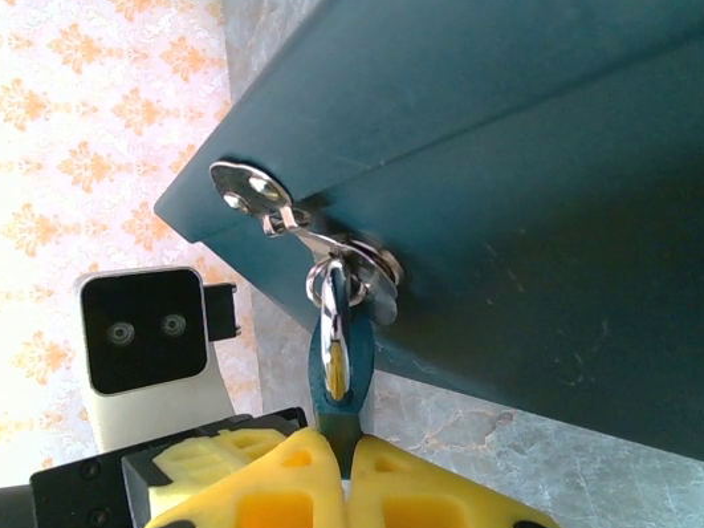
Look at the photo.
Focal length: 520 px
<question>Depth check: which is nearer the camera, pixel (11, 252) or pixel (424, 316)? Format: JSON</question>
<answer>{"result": "pixel (424, 316)"}</answer>
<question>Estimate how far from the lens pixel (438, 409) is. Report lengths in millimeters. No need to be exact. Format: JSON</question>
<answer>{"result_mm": 275}</answer>
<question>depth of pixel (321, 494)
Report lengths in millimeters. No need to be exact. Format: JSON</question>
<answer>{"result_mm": 70}</answer>
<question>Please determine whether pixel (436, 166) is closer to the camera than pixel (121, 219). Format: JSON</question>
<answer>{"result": true}</answer>
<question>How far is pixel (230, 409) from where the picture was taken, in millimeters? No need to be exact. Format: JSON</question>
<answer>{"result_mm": 212}</answer>
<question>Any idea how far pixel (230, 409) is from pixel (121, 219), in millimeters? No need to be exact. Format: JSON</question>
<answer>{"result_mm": 480}</answer>
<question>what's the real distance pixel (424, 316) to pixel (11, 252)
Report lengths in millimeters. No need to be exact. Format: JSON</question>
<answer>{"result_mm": 616}</answer>
